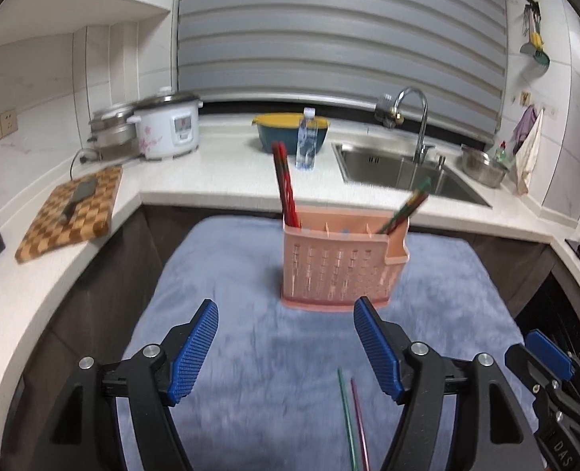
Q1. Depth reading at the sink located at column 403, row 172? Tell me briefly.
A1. Close to 0.997 m.

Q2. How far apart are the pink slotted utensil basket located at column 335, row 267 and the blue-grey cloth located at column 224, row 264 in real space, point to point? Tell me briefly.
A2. 0.223 m or so.

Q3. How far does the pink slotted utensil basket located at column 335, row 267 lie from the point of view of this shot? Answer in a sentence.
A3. I'd say 0.328 m.

